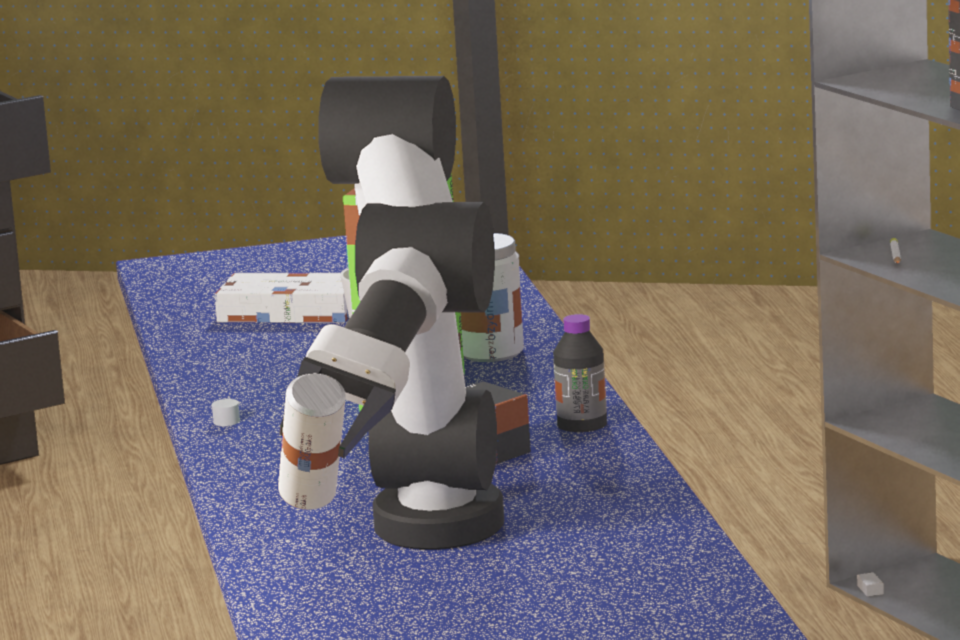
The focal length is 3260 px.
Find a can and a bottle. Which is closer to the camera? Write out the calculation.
Can: at (311, 441), depth ≈ 293.1 cm
Bottle: at (579, 378), depth ≈ 371.6 cm
Depths: 293.1 < 371.6
Closer to the camera: can
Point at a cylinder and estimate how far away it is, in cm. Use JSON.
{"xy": [225, 412], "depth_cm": 382.8}
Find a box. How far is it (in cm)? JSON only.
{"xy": [282, 298], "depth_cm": 420.1}
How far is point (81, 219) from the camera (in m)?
6.700
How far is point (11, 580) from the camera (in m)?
5.097
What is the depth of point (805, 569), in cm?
494.4
